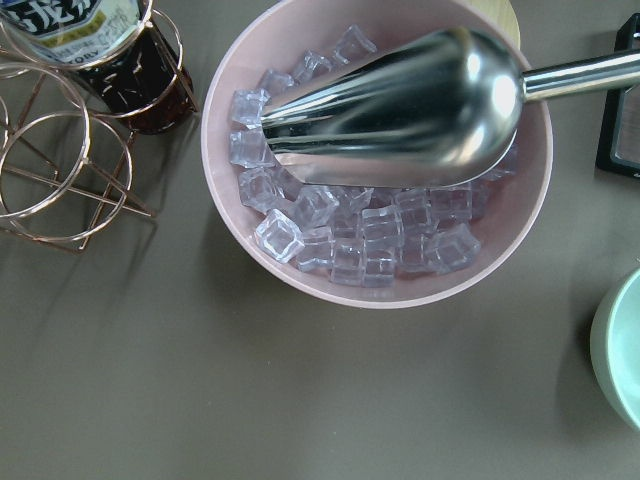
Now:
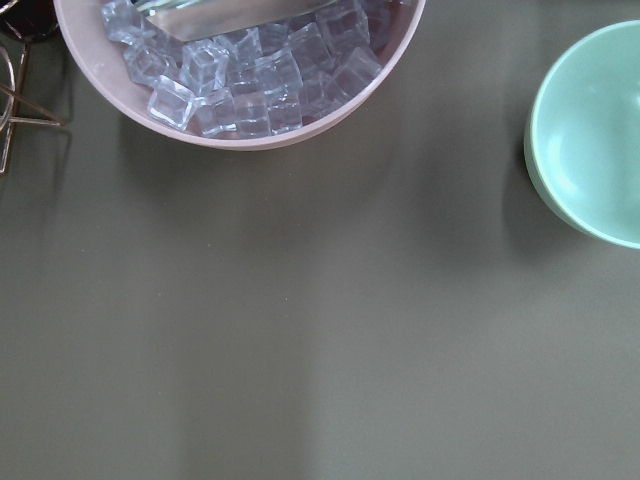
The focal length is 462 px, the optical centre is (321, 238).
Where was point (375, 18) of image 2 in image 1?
[475, 190]
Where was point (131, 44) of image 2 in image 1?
[249, 169]
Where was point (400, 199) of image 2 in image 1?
[461, 354]
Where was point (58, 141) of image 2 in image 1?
[143, 228]
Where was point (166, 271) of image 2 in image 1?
[220, 379]
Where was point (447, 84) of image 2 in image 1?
[521, 253]
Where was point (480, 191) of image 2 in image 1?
[538, 362]
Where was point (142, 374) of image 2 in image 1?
out of view
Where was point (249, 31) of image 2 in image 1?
[366, 189]
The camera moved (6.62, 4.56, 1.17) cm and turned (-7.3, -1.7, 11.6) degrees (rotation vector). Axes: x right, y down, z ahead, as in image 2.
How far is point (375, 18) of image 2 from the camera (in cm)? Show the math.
Same point in image 1: (475, 190)
Lens distortion: small
Without the rotation = (475, 190) rotated by (7.3, 1.7, -11.6) degrees = (475, 96)
Parallax in x = 475 − 375 = 100 px
Pixels from centre = 475 − 321 = 154 px
Depth = (focal length × move right − pixels from centre × move ahead) ÷ parallax = (462 × 6.62 − 154 × 1.17) ÷ 100 = (3058.44 − 180.18) ÷ 100 = 2878.26 ÷ 100 = 28.8 cm
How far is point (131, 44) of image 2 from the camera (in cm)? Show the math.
Same point in image 1: (249, 169)
Lens distortion: small
Without the rotation = (249, 169) rotated by (7.3, 1.7, -11.6) degrees = (243, 123)
Parallax in x = 243 − 131 = 112 px
Pixels from centre = 243 − 321 = -78 px
Depth = (focal length × move right − pixels from centre × move ahead) ÷ parallax = (462 × 6.62 − (-78) × 1.17) ÷ 112 = (3058.44 − (-91.26)) ÷ 112 = 3149.7 ÷ 112 = 28.1 cm
